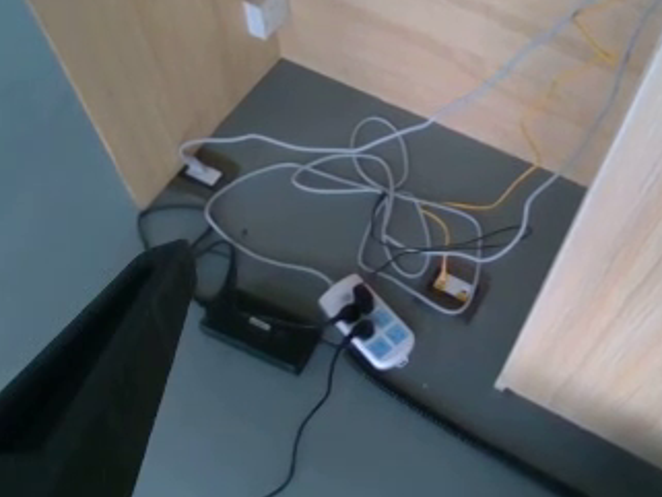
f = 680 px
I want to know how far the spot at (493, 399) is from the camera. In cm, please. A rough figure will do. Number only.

104

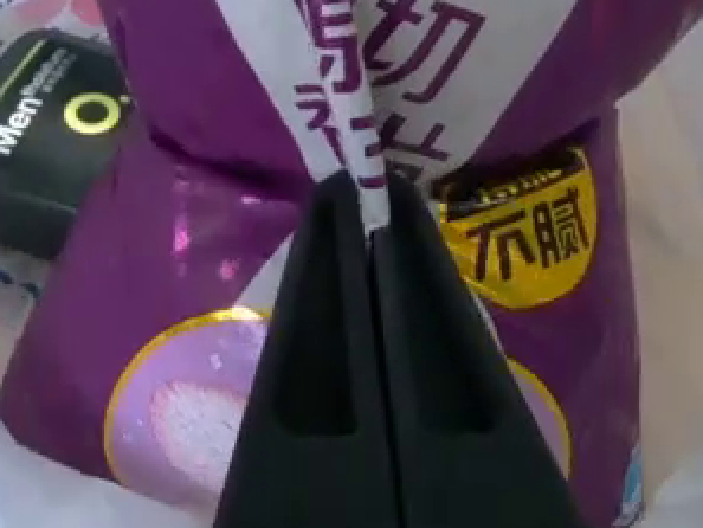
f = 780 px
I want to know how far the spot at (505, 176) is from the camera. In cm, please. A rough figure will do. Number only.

12

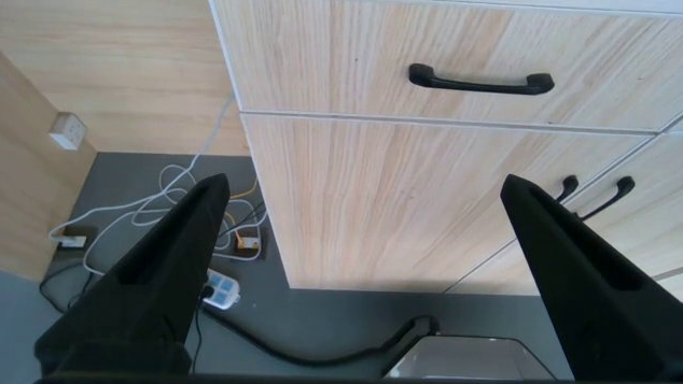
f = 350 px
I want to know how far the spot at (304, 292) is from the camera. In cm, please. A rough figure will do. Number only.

100

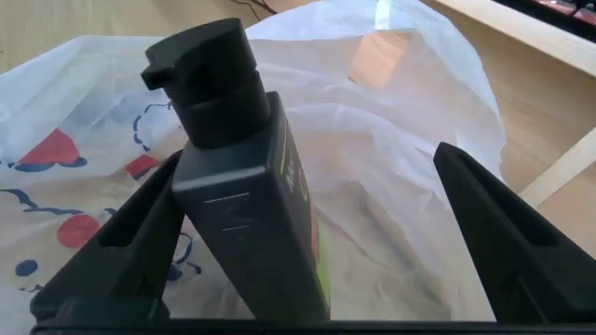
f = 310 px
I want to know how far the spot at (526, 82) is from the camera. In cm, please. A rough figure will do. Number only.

32

